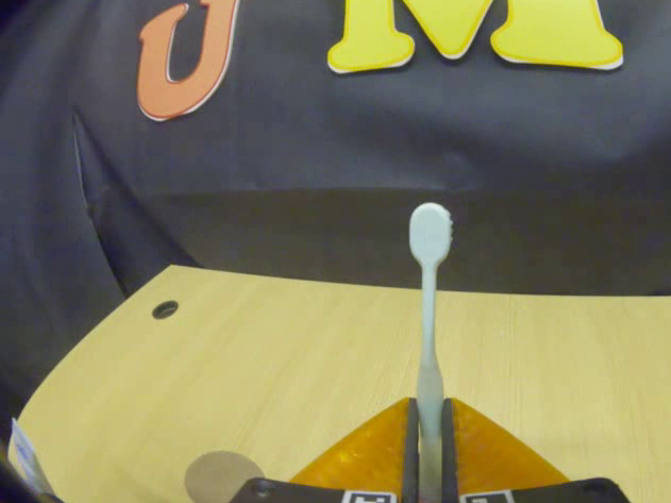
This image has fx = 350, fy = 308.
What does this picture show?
A gripper with orange fingers holds a pale toothbrush upright in front of a light wooden surface and a dark backdrop with colourful letters.
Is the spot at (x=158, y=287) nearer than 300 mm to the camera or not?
no
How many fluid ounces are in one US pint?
There are 16 US fluid ounces in one US pint.
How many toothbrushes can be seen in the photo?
There is one toothbrush.
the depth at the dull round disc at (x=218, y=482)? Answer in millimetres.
It's 251 mm away.
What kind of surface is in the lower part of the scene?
A light wooden tabletop
